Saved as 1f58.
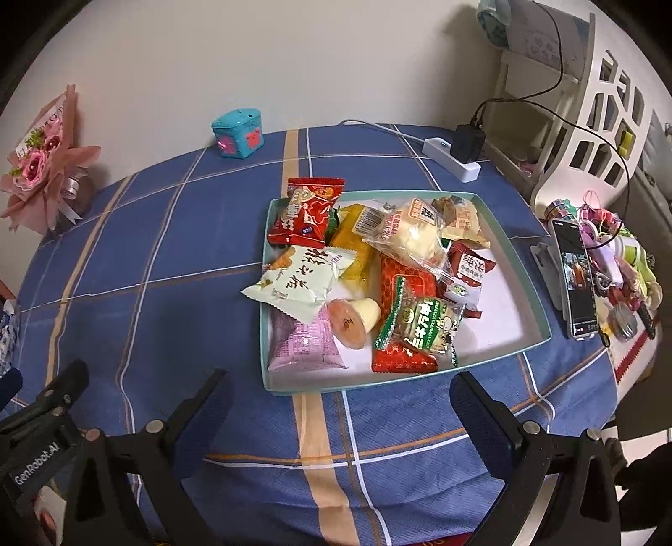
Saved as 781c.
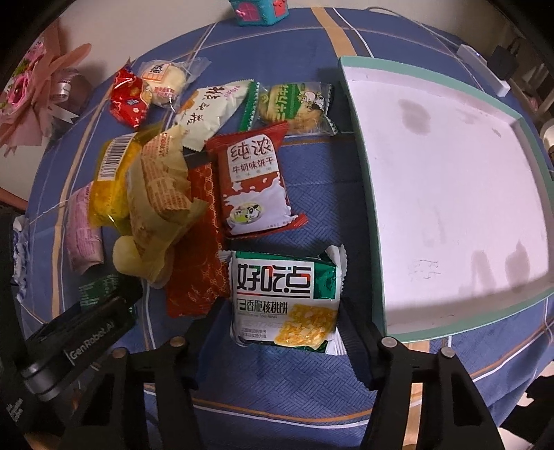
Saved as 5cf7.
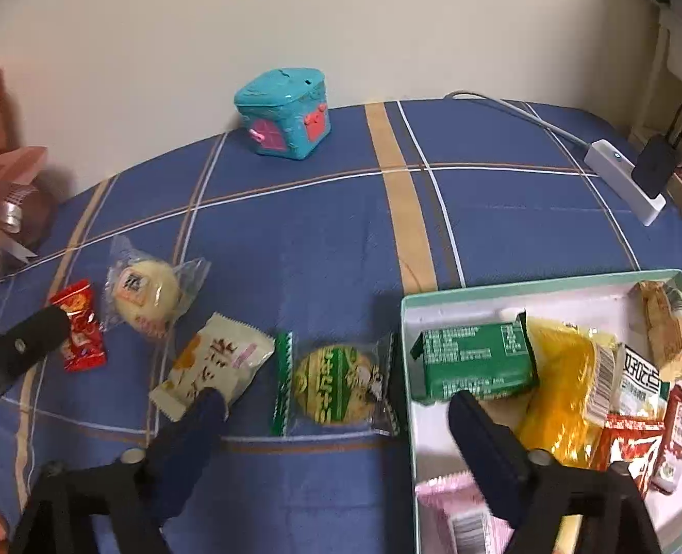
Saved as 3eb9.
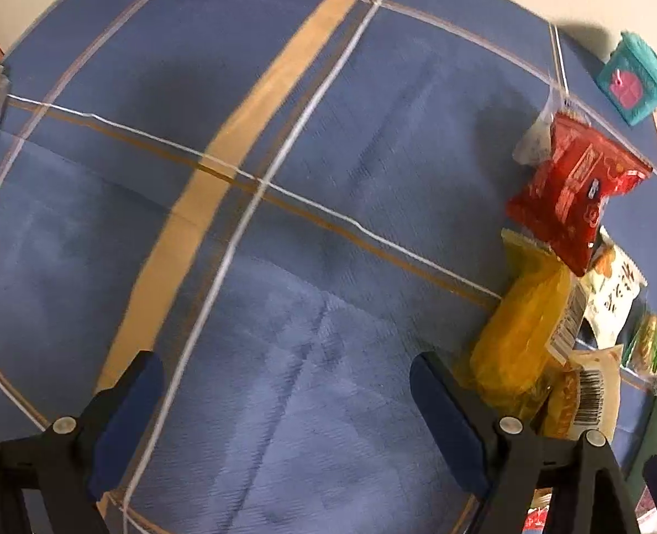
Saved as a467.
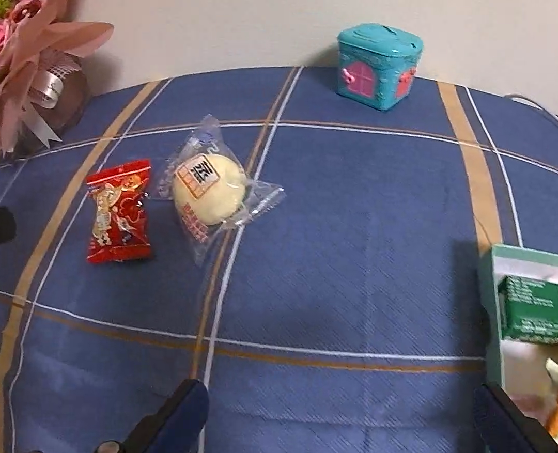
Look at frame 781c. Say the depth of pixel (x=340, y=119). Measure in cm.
15.2
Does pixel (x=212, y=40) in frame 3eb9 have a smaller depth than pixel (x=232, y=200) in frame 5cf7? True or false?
True.
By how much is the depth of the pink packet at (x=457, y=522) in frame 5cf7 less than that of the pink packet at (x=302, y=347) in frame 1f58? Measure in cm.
9.3
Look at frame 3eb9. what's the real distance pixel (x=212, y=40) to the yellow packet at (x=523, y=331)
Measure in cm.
29.9
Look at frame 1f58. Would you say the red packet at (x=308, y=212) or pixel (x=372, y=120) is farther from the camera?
pixel (x=372, y=120)
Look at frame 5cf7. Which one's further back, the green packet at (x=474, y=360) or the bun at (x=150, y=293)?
bun
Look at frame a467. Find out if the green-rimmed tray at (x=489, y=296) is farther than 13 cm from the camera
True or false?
True.
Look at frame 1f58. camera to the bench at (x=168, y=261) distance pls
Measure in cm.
29.4
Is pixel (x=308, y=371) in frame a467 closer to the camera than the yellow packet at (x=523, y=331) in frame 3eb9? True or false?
False.
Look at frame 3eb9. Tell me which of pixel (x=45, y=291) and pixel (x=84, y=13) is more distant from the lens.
pixel (x=84, y=13)
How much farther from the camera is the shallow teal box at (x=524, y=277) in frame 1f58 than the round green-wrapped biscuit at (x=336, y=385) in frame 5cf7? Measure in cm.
7.4
